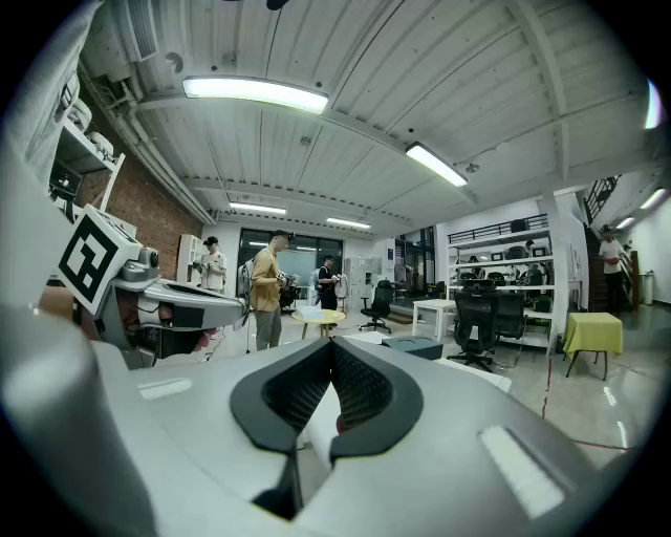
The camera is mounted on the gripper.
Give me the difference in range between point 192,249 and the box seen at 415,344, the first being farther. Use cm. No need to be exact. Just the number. 229
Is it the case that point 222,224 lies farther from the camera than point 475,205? yep
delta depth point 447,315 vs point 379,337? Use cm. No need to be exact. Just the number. 191
